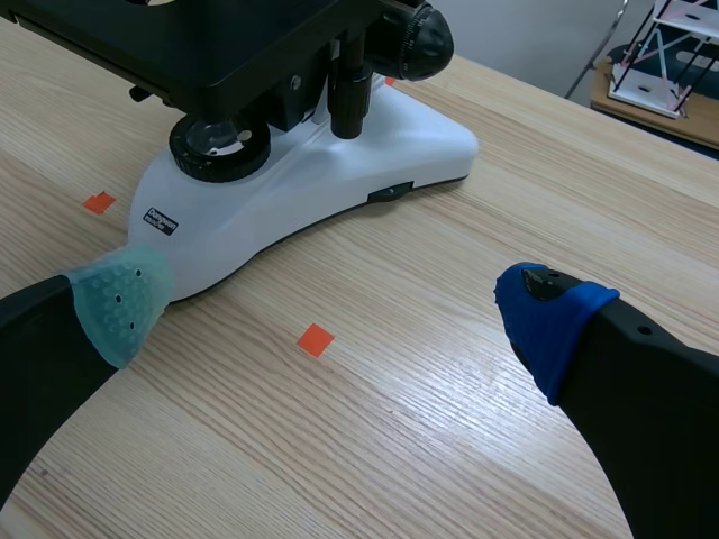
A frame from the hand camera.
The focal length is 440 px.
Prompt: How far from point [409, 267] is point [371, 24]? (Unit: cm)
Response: 17.1

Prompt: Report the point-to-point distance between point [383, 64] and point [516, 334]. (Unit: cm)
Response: 22.2

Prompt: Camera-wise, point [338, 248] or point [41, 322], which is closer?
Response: point [41, 322]

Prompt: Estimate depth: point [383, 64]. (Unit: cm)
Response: 27.5

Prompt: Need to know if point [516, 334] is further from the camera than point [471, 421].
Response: nope

